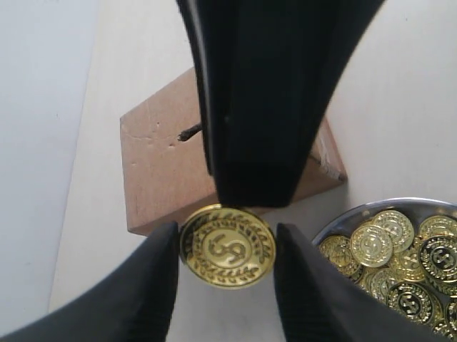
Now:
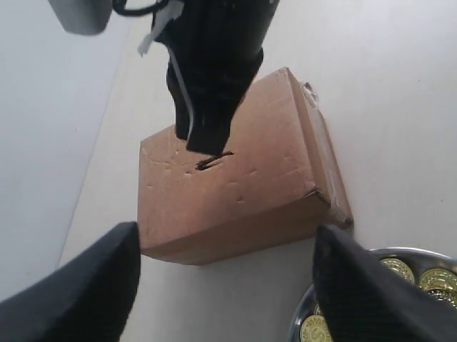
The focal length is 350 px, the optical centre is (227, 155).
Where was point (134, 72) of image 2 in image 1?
[110, 47]
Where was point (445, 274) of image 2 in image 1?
[445, 221]
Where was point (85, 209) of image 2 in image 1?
[77, 194]
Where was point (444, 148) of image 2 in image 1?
[437, 90]
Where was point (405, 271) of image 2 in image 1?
[403, 222]
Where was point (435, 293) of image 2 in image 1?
[435, 241]
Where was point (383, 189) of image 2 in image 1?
[375, 140]
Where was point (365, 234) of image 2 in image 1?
[360, 189]
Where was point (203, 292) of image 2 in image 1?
hidden
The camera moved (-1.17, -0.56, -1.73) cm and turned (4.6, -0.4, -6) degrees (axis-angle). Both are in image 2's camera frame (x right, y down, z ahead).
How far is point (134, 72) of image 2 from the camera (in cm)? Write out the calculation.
In image 1: (110, 47)
Lens distortion: small
Corrected for the turn = (110, 47) rotated by (-4.6, 0.4, 6) degrees = (125, 66)
Shift in x = 125 - 134 = -9 px, too small to triangulate
Depth ~ 69.6 cm
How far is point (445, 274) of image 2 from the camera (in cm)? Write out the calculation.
In image 1: (445, 221)
Lens distortion: small
Corrected for the turn = (445, 221) rotated by (-4.6, 0.4, 6) degrees = (443, 274)
Shift in x = 443 - 445 = -2 px, too small to triangulate
Depth ~ 27.7 cm
